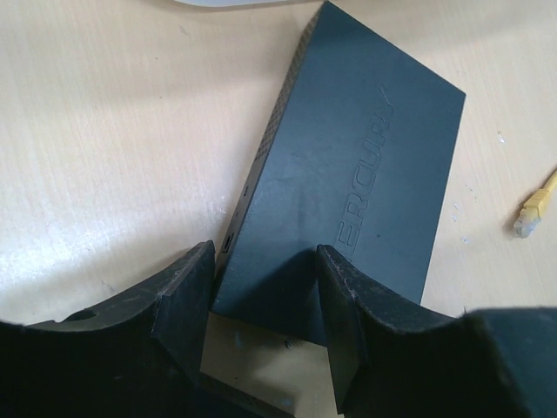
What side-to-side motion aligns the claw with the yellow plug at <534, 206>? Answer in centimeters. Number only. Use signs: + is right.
18.4
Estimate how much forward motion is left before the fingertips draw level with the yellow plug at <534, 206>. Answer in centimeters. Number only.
7.0
